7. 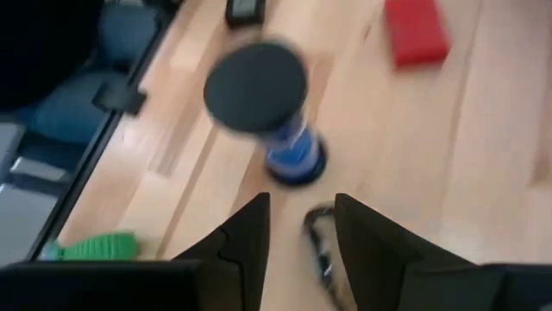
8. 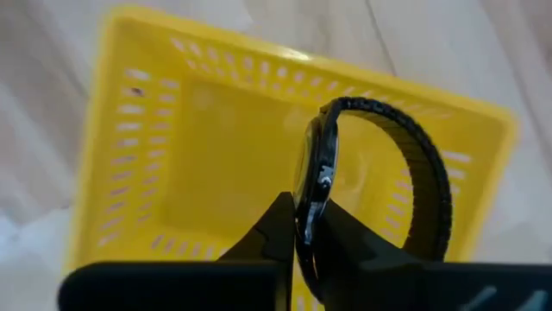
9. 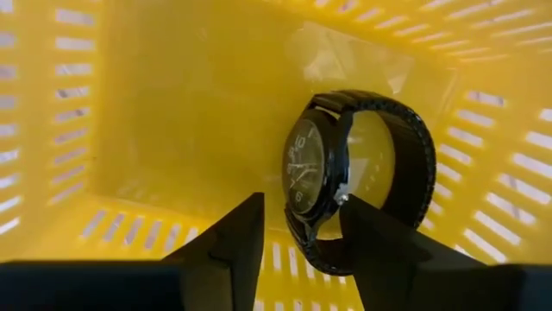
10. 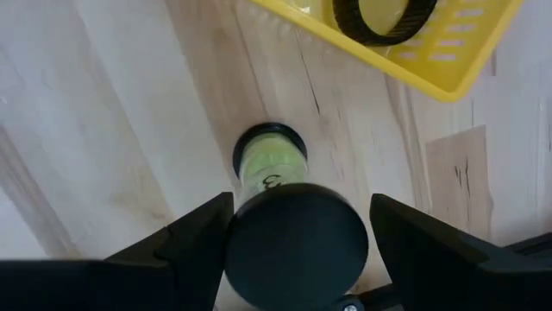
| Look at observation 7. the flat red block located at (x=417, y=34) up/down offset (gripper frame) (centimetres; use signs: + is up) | 6.7 |
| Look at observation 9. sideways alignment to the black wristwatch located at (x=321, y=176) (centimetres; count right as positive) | 0.3 |
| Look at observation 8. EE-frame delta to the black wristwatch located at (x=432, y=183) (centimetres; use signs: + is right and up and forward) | 4.0, 1.6, -1.4 |
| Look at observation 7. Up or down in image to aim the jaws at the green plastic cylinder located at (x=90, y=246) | down |
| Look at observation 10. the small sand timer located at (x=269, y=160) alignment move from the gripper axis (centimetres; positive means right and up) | -1.4, 0.4 |
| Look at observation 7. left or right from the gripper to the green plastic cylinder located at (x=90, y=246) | left |
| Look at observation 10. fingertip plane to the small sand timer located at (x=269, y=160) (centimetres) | 3.6 |
